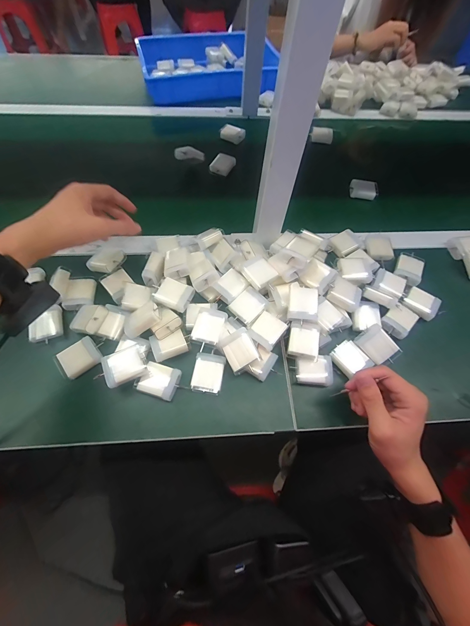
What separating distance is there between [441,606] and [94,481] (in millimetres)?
509

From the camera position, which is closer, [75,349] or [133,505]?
[75,349]

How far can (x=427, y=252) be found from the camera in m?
0.501

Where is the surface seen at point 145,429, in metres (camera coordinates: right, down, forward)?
(-0.116, 0.151, 0.355)

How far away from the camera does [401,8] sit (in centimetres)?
86.7

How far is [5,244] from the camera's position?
27.4 cm

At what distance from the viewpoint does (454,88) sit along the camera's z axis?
2.569 feet

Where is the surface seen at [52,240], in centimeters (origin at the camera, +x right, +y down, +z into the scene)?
(-20.5, -8.2, 30.8)

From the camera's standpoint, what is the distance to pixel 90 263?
44.2 cm

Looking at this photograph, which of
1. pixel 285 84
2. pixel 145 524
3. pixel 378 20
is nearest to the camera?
pixel 285 84

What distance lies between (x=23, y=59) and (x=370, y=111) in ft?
3.405

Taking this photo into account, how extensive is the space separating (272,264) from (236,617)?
17.17 inches

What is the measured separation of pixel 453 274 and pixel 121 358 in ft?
1.835

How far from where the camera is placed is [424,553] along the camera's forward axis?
0.337m

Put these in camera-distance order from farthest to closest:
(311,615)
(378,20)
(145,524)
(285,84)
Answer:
(378,20), (145,524), (311,615), (285,84)

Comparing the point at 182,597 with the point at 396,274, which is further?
the point at 396,274

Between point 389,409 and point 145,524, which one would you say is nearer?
point 389,409

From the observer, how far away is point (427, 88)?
2.589 ft

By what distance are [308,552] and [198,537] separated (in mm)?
169

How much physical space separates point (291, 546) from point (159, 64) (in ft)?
3.745

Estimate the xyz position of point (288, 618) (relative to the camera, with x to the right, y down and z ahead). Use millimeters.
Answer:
(60, 346, 310)

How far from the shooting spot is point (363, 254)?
48.1 centimetres

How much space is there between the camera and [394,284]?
0.455 meters
